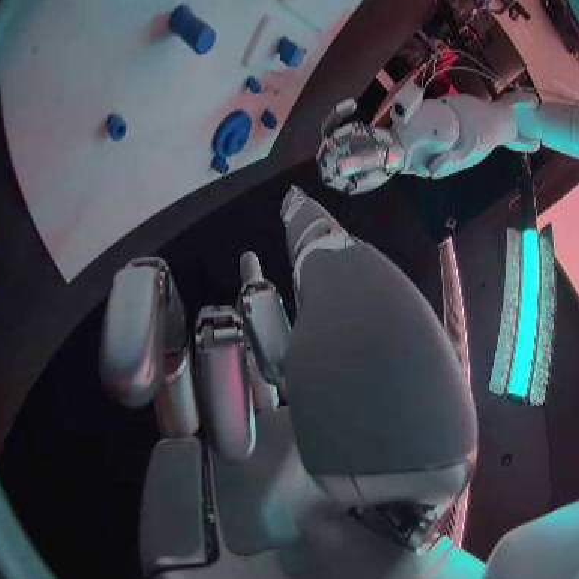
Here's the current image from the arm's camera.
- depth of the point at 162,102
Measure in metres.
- approx. 0.129 metres
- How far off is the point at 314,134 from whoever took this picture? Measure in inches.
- approx. 21.2 inches
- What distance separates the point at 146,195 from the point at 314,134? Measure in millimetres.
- approx. 504 millimetres
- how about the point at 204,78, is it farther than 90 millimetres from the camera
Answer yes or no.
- yes
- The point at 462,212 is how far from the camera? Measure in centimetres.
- approx. 198.7 centimetres
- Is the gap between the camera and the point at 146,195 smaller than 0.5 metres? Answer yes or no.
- yes
